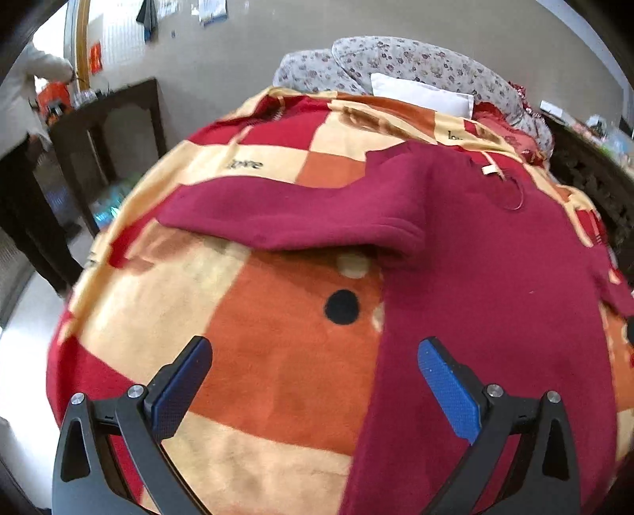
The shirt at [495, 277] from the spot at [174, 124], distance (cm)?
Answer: 180.5
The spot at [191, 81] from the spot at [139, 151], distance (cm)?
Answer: 72.3
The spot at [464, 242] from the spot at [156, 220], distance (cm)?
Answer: 34.5
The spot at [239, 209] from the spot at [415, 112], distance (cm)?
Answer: 51.8
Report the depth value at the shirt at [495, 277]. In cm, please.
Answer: 19.9
